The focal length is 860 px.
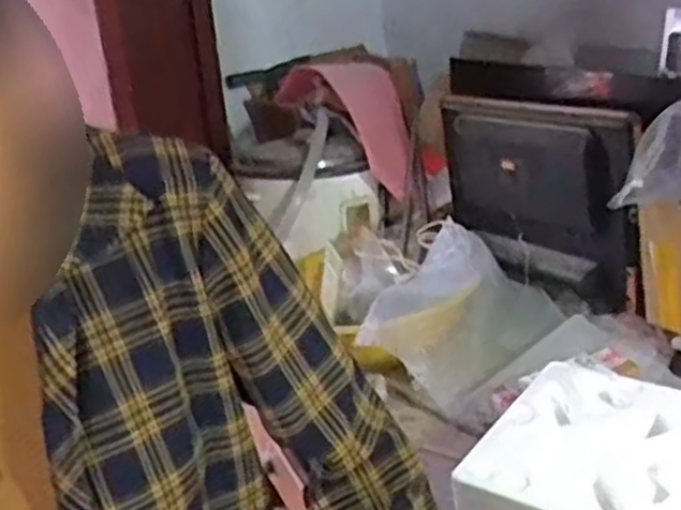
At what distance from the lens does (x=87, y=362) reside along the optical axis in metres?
0.66

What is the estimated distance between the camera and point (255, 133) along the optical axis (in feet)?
6.58

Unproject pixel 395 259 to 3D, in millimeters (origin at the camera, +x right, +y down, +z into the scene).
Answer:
(89, 8, 1384)

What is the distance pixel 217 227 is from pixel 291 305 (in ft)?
0.34

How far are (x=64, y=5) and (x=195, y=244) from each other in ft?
2.99

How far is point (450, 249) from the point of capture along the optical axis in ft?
4.42

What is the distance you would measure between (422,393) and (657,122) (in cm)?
46.4

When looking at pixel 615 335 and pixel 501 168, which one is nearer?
pixel 615 335

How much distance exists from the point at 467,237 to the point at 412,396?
0.31 meters

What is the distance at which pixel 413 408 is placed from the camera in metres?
1.15

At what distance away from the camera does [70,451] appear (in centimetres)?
63.4

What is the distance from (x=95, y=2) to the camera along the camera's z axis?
4.580 feet

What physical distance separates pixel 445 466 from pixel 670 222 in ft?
1.39

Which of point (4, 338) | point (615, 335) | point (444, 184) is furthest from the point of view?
point (444, 184)

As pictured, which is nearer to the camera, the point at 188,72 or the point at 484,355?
the point at 484,355

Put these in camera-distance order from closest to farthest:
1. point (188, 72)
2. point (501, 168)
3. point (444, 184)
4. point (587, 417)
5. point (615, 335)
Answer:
point (587, 417) < point (615, 335) < point (501, 168) < point (444, 184) < point (188, 72)

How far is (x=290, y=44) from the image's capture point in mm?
1933

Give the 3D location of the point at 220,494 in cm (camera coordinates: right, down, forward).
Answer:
(-10.2, 20.5, 75.2)

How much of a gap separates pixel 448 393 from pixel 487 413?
0.234ft

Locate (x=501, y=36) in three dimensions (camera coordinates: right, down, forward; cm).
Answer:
(30.2, -41.1, 159.4)

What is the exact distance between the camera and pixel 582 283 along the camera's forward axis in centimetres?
128.3

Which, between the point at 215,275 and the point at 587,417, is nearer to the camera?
the point at 215,275

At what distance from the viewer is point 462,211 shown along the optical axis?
1.46 m
